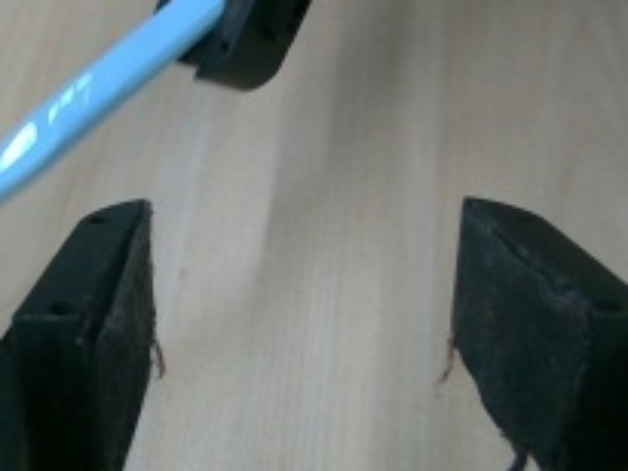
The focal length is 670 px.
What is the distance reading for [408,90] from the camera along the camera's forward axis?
0.23 metres

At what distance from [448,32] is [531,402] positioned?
0.18m

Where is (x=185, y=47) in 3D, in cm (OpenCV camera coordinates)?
(-3.1, -4.6, 15.7)

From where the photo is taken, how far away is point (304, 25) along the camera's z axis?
251mm

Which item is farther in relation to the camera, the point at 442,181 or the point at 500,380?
the point at 442,181

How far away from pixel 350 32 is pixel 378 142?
0.05 metres

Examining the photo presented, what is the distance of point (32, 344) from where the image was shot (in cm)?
6.8

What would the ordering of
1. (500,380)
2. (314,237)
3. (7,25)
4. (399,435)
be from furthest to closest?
1. (7,25)
2. (314,237)
3. (399,435)
4. (500,380)

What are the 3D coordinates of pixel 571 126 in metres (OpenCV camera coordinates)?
(0.081, -0.035, 0.217)

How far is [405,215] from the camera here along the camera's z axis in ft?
0.69

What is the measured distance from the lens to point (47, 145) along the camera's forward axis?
0.461 feet

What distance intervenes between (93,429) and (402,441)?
0.13 m

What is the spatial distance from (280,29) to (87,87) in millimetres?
50

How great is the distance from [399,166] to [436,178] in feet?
0.04

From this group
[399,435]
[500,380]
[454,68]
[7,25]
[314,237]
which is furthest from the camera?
[7,25]

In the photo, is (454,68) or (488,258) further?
(454,68)

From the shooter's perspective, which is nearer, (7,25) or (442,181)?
(442,181)

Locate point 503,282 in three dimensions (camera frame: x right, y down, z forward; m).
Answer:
(0.025, 0.006, 0.090)

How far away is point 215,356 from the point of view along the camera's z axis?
200 mm

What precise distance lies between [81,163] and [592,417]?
204mm

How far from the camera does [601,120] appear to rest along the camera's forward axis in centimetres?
21.7

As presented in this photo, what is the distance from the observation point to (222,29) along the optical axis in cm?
15.7

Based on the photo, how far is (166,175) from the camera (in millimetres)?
230
